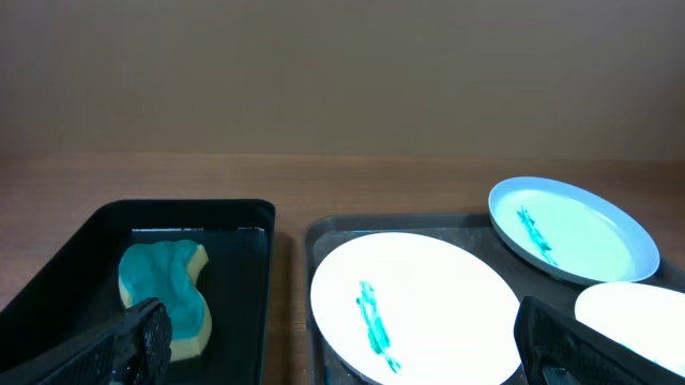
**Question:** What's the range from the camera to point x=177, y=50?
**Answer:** ~19.9 inches

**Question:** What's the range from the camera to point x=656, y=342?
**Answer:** ~11.6 inches

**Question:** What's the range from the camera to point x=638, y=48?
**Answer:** ~22.9 inches

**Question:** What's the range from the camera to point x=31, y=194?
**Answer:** ~17.6 inches

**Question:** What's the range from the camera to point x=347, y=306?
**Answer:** ~12.2 inches

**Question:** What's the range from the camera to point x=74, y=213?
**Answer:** ~16.4 inches

